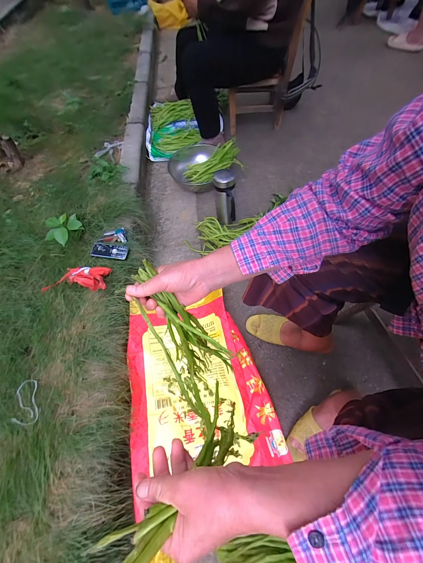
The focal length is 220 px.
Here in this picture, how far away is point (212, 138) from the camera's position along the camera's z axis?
3.897 feet

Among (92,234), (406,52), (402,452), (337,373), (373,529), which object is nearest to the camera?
(373,529)

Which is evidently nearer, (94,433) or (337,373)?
(94,433)

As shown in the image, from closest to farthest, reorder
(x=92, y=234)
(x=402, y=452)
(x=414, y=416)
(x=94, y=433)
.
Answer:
1. (x=402, y=452)
2. (x=414, y=416)
3. (x=94, y=433)
4. (x=92, y=234)

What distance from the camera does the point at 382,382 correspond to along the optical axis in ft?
2.210

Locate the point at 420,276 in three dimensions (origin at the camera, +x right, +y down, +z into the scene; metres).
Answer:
(0.235, -0.005, 0.252)

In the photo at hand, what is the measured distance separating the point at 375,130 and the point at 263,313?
1614 millimetres

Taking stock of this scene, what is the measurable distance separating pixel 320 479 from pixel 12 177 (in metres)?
1.688

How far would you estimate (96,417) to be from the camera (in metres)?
0.540

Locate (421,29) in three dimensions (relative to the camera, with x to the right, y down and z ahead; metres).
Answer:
(1.404, -1.689, 1.500)

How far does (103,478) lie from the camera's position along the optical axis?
50.6 cm

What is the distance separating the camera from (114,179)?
101.6cm

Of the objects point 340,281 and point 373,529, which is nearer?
point 373,529

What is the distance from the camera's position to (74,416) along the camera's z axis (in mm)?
543

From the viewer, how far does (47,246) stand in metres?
0.905

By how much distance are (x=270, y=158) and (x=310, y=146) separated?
12.34 inches

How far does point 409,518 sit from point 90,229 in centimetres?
100.6

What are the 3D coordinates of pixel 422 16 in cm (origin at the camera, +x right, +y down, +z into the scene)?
(136.7, -172.5, 145.4)

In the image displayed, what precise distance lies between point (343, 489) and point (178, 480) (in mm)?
155

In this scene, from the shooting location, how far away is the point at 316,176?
1129 mm

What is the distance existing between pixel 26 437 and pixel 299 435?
709 mm

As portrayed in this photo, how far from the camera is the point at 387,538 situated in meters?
0.174

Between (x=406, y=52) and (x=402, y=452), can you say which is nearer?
(x=402, y=452)
